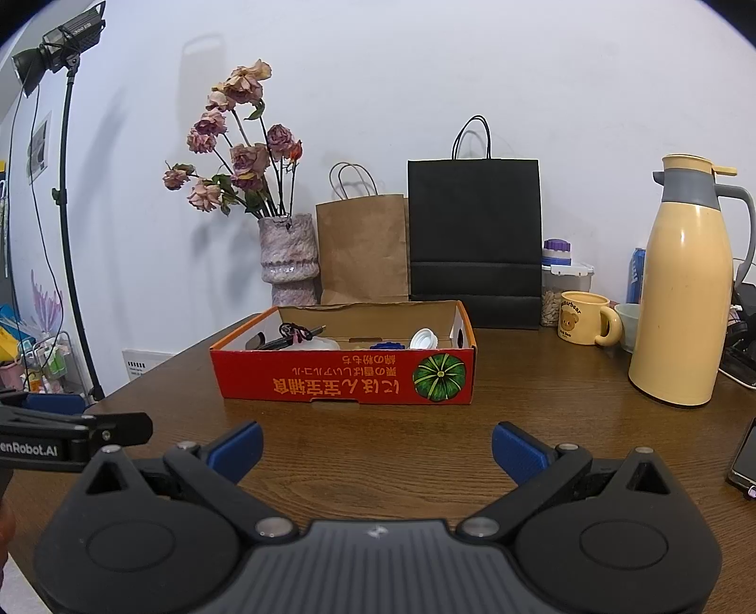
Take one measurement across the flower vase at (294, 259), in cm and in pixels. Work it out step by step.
True span ≈ 12.7 cm
Edges: (260, 262), (317, 258)
Span in the image = sqrt((317 - 260)^2 + (262 - 258)^2) = 57 px
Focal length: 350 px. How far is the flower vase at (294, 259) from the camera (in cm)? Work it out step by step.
Depth = focal length * true span / span in the image = 350 * 12.7 / 57 = 78.0 cm
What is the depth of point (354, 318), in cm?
61.6
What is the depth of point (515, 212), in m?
0.582
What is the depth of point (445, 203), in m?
0.616
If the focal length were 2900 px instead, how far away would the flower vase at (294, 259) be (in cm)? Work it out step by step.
Depth = focal length * true span / span in the image = 2900 * 12.7 / 57 = 646.1 cm
